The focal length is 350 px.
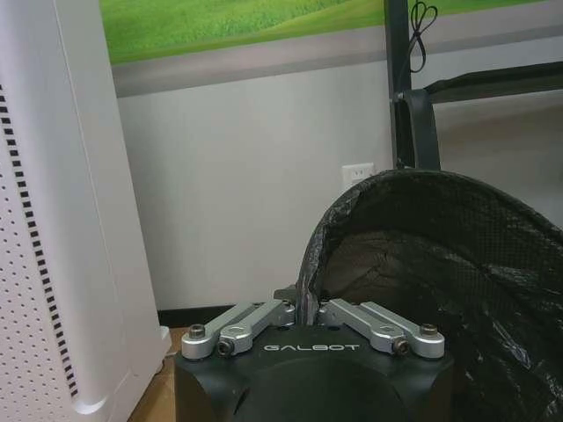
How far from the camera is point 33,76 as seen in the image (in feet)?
1.539

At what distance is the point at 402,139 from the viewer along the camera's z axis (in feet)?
2.519

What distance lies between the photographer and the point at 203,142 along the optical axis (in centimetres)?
94.3

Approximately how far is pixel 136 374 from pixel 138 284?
172mm

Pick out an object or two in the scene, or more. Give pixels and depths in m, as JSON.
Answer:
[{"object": "trash bin", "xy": [440, 264], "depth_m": 0.275}]

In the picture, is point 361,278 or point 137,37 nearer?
point 361,278

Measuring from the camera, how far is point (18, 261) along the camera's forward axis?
476 millimetres

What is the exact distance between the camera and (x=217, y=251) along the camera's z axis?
3.292 feet

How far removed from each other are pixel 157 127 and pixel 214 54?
0.811 feet

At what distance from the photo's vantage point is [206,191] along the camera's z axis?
969 mm

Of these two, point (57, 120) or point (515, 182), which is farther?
point (515, 182)

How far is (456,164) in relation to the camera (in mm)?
912

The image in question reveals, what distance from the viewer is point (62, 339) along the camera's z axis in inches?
19.91

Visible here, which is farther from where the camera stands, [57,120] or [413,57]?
[413,57]

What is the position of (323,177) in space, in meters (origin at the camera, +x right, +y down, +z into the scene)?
(0.110, -0.108, 0.940)

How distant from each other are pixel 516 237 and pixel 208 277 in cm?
88.2

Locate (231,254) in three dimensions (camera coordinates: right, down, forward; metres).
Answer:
(-0.146, 0.108, 1.002)

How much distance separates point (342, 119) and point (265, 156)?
0.742 ft
